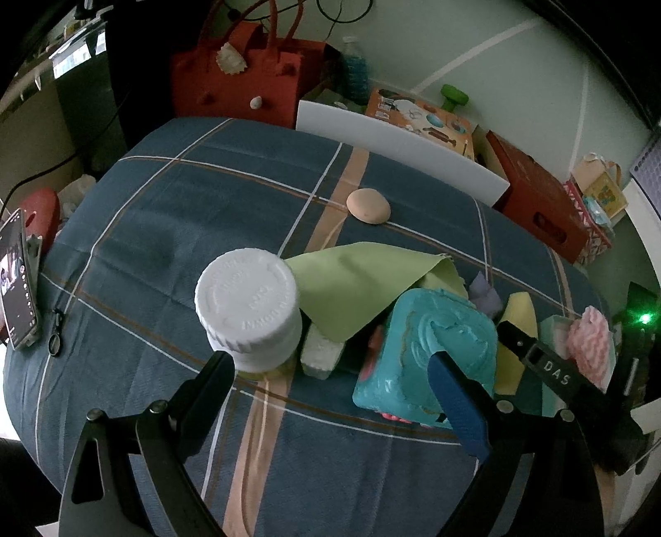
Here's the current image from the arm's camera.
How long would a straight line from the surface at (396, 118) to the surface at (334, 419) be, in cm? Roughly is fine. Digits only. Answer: 50
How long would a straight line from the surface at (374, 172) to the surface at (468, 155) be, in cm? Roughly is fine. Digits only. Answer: 24
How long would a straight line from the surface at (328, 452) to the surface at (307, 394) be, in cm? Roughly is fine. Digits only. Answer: 5
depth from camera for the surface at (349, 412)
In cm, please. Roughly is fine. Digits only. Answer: 18
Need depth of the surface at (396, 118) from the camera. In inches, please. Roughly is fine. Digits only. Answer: 16
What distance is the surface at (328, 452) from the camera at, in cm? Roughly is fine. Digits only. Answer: 16
